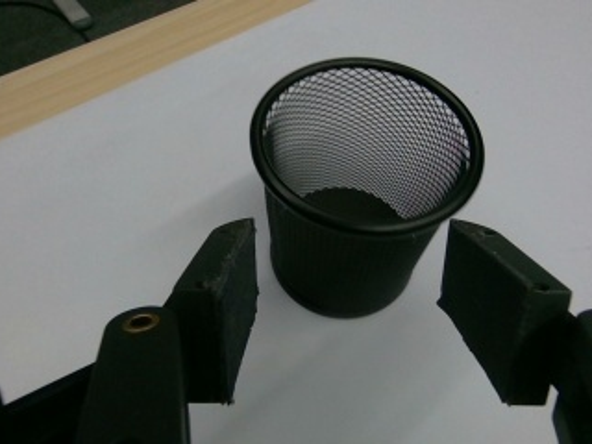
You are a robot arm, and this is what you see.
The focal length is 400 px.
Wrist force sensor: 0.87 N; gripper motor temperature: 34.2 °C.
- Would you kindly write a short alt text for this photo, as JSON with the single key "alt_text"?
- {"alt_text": "A black mesh holder standing between the two dark fingers of a robot gripper"}
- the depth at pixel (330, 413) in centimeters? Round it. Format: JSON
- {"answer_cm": 20}
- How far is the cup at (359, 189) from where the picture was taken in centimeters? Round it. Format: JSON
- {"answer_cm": 24}
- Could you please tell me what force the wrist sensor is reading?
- The wrist force sensor is reading 0.87 N.
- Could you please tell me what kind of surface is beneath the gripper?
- It is a plain white surface with a light wood-coloured strip along one side.
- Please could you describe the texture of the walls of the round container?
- Its walls are a fine mesh with a criss-cross, diamond-like pattern.
